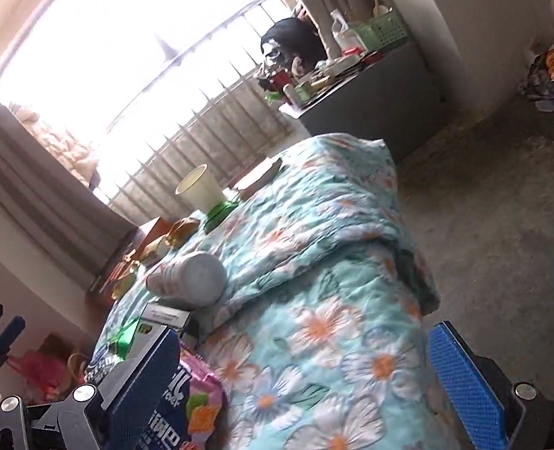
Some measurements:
(1) Is a concrete floor in the frame?
Solution: yes
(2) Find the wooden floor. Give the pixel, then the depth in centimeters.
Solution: No wooden floor in view, so I can't say.
